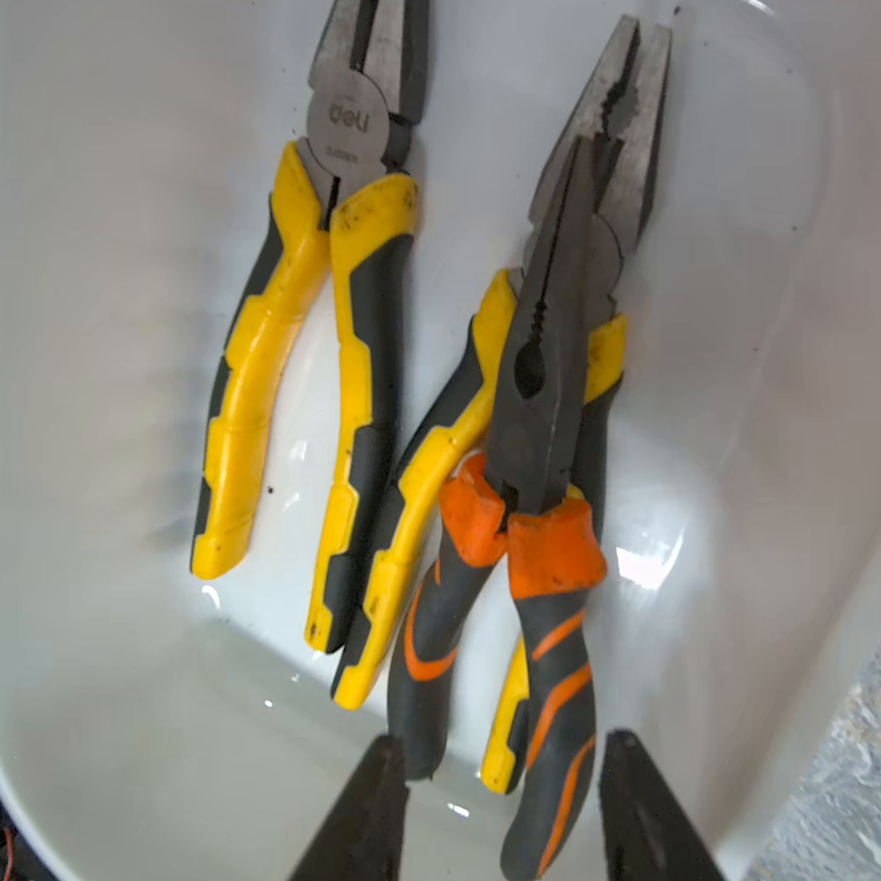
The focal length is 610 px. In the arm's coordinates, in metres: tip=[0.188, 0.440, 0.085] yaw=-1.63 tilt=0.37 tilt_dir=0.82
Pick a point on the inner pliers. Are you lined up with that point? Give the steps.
Inner pliers: pixel (342, 207)
Where the gripper would land: (563, 646)
Gap right in the image: about -0.058 m
Gap up in the image: about 0.085 m
Image right, in the arm's axes = (cos(yaw), sin(yaw)) = (cos(-1.63), sin(-1.63)) = (-0.059, -0.998)
Image up, in the arm's axes = (-sin(yaw), cos(yaw)) = (0.998, -0.059)
Move = gap right * image right + gap up * image up = -0.058 * (-0.059, -0.998) + 0.085 * (0.998, -0.059) = (0.088, 0.053) m
New position = tip + move = (0.188, 0.440) + (0.088, 0.053) = (0.276, 0.493) m
Length of the move = sqrt(0.088^2 + 0.053^2) = 0.103 m
Lined up (within 0.02 m)? 0.103 >= 0.02, so no
